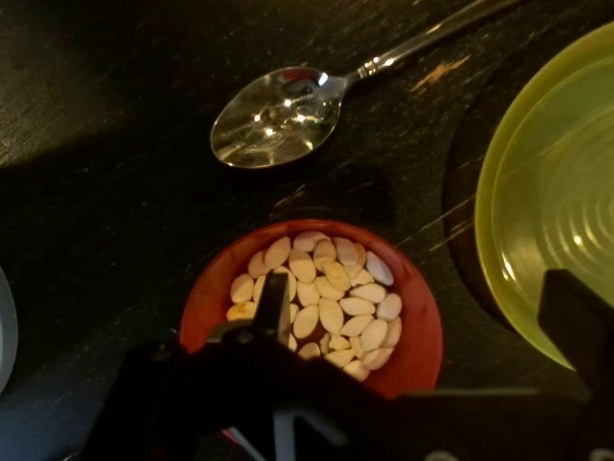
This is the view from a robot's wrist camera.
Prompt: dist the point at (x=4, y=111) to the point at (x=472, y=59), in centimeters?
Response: 23.8

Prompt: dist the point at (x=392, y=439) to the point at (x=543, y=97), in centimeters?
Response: 21.1

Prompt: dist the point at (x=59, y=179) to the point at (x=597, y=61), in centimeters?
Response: 27.7

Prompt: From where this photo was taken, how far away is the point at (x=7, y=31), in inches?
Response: 9.5

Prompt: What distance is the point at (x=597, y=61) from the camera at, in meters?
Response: 0.222

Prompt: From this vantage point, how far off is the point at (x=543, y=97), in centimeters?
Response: 22.8

